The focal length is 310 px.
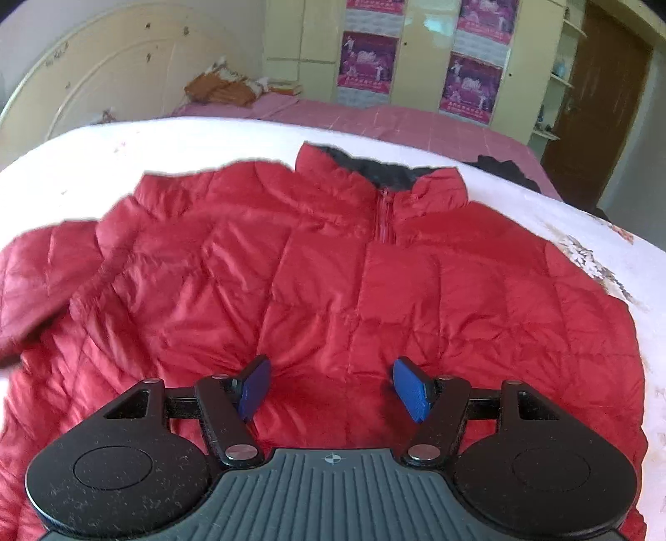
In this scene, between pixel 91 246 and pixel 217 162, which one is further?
pixel 217 162

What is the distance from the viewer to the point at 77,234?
20.3 cm

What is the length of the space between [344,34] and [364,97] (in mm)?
518

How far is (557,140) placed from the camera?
2.050 m

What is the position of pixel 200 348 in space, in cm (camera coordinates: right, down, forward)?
(-7.3, 3.3, 15.8)

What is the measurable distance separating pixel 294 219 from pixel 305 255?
44mm

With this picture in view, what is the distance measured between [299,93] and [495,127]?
149.0 cm

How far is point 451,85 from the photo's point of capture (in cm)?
173.8

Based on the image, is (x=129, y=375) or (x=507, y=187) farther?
(x=507, y=187)

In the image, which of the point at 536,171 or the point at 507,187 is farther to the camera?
the point at 536,171

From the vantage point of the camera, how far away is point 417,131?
1266 millimetres

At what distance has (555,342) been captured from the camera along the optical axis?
0.613ft

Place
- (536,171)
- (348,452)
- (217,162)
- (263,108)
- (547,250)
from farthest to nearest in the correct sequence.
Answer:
(263,108) → (536,171) → (217,162) → (547,250) → (348,452)

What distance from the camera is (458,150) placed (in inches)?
46.35

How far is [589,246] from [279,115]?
4.876 feet

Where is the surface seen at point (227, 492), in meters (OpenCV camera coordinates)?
(-0.020, 0.039, 0.047)

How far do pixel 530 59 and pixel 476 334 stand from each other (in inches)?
93.26

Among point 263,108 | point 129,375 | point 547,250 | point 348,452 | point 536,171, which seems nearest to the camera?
point 348,452

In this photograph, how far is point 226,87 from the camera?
1.347 meters

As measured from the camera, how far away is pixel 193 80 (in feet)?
4.148

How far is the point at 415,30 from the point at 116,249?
227.4cm

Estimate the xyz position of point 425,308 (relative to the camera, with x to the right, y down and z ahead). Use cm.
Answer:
(5.9, 1.4, 19.6)

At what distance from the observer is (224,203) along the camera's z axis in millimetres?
238
